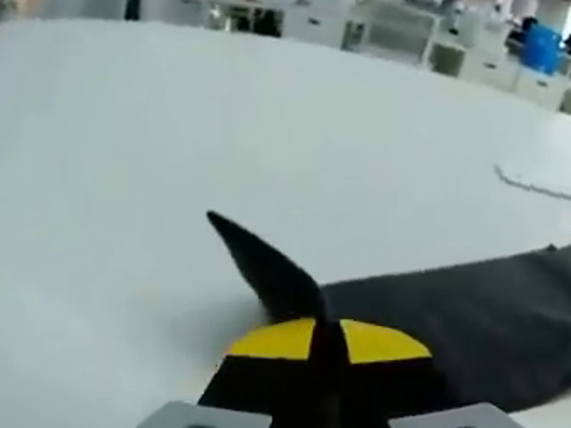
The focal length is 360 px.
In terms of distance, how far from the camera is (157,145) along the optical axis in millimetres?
348

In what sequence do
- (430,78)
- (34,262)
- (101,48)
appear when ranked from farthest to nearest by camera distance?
(430,78) > (101,48) > (34,262)

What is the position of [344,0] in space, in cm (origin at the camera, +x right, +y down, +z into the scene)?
(35.1, -135.3, 199.2)

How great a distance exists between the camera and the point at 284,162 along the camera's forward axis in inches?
13.90

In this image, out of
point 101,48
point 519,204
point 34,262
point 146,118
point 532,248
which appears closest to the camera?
point 34,262

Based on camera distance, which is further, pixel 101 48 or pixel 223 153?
pixel 101 48

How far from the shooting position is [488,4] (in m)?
4.981

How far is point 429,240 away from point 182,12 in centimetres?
278.4

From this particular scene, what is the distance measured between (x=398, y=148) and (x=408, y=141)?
0.117ft

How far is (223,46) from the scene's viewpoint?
77.4 cm

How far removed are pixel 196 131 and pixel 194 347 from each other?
26.6 centimetres

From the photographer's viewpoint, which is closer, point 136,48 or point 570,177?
point 570,177

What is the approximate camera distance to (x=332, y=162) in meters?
0.366

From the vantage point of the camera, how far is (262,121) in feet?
1.411

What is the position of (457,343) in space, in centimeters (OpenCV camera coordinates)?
(10.0, 8.1, 18.8)

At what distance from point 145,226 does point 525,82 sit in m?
2.474

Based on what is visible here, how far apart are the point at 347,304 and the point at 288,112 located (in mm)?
319

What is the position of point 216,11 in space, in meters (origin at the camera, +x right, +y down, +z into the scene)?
(-0.596, -1.600, 2.537)

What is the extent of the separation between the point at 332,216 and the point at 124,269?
0.536 ft

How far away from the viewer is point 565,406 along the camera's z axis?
14.5cm

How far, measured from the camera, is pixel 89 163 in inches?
11.92

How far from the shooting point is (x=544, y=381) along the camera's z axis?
16.1 cm

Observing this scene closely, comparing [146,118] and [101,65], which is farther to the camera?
[101,65]
